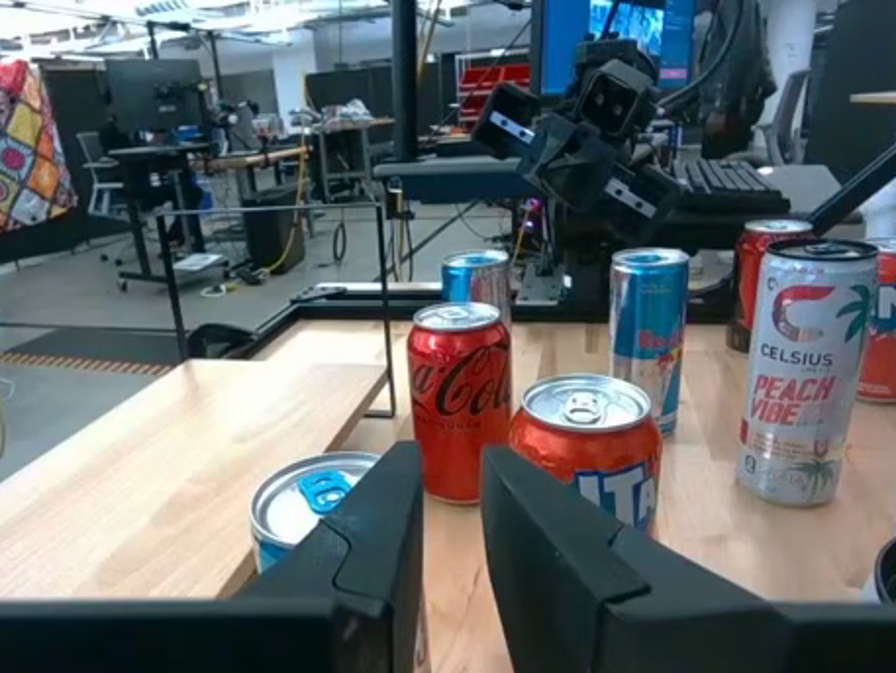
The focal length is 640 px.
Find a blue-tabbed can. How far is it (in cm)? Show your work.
Location: (647, 267)
Opposite edges: (612, 340), (683, 340)
Apparent span = 683 - 612 = 71 px
True span ≈ 5.0 cm
Distance = focal length × true span / apparent span = 640 × 5.0 / 71 = 45.1 cm
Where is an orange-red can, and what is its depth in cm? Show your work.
Location: (587, 434)
Opposite edges: (528, 388), (658, 473)
Apparent span = √((658 - 528)² + (473 - 388)²) = 155 px
True span ≈ 6.4 cm
Distance = focal length × true span / apparent span = 640 × 6.4 / 155 = 26.4 cm
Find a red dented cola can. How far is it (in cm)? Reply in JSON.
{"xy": [459, 336], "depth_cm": 37.7}
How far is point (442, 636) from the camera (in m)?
0.32
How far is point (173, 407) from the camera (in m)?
0.49
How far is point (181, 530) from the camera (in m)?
0.34
